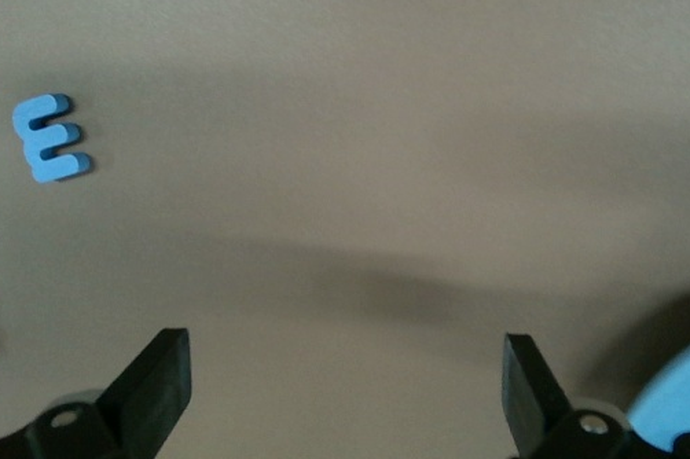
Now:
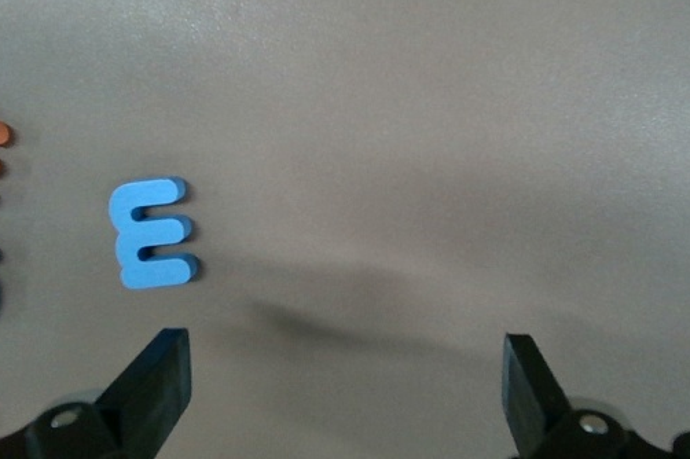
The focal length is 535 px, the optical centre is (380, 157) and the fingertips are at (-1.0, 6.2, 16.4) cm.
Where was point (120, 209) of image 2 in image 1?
[20, 123]
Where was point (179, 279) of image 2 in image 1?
[71, 170]
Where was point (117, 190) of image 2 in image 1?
[16, 108]
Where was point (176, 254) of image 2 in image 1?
[68, 152]
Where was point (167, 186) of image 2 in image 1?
[48, 100]
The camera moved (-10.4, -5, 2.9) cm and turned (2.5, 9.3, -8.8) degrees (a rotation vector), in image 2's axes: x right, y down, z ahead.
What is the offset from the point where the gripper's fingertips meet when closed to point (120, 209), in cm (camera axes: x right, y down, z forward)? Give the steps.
Match in image 1: (20, 123)
Lens distortion: small
Without the rotation = (20, 123) rotated by (-2.5, -9.3, 8.8) degrees = (-111, 74)
Parallax in x = -111 - 120 = -231 px
Pixels from centre = -111 - 380 = -491 px
Depth = (focal length * move right - pixels from centre * move ahead) / parallax = (535 * (-10.4) - (-491) * 2.9) / (-231) = (-5564 - (-1423.9)) / (-231) = -4140.1 / (-231) = 17.9 cm
Right of the camera = (x - centre x) * depth / focal length = (120 - 380) * 17.9 / 535 = -8.7 cm
Down from the camera = (y - centre y) * depth / focal length = (209 - 157) * 17.9 / 535 = 1.7 cm
From the fingertips = (right, down, depth) - fingertips = (-8.7, 1.7, 17.9) - (-1.0, 6.2, 16.4) = (-7.7, -4.5, 1.5) cm
If I closed now, would that point be between the fingertips? no
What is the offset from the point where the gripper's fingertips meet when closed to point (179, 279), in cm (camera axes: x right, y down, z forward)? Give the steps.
Match in image 1: (71, 170)
Lens distortion: small
Without the rotation = (71, 170) rotated by (-2.5, -9.3, 8.8) degrees = (-58, 136)
Parallax in x = -58 - 179 = -237 px
Pixels from centre = -58 - 380 = -438 px
Depth = (focal length * move right - pixels from centre * move ahead) / parallax = (535 * (-10.4) - (-438) * 2.9) / (-237) = (-5564 - (-1270.2)) / (-237) = -4293.8 / (-237) = 18.1 cm
Right of the camera = (x - centre x) * depth / focal length = (179 - 380) * 18.1 / 535 = -6.8 cm
Down from the camera = (y - centre y) * depth / focal length = (279 - 157) * 18.1 / 535 = 4.1 cm
From the fingertips = (right, down, depth) - fingertips = (-6.8, 4.1, 18.1) - (-1.0, 6.2, 16.4) = (-5.8, -2.1, 1.7) cm
If I closed now, would that point be between the fingertips? no
